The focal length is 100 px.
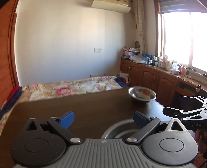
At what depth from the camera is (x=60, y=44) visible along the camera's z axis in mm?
1665

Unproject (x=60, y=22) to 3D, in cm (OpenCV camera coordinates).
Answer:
(-91.1, -139.2, 146.2)

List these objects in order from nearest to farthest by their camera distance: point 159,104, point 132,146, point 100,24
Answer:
1. point 132,146
2. point 159,104
3. point 100,24

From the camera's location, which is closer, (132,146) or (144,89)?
(132,146)

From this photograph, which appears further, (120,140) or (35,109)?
(35,109)

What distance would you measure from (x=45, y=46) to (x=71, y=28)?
26.14 inches

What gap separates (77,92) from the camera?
1062mm

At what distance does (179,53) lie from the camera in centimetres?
125.5

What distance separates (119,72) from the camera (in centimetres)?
235.0

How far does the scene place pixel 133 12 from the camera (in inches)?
69.52

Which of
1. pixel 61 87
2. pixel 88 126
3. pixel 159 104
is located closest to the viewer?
pixel 88 126

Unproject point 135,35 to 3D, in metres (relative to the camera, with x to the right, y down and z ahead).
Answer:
(0.779, -1.403, 2.113)

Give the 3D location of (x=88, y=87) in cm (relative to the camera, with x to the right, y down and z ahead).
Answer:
(-21.2, -2.6, 119.5)

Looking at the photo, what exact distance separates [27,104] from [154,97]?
0.578 meters

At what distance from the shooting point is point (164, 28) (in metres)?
1.394

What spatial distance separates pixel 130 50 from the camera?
6.362 feet

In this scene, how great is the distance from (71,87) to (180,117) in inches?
45.92

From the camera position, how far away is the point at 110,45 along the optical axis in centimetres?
203.8

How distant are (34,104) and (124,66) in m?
2.043

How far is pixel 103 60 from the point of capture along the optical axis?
6.966 ft

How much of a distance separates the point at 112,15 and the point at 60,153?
2.457 metres

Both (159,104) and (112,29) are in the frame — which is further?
(112,29)

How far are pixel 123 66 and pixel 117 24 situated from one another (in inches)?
41.72
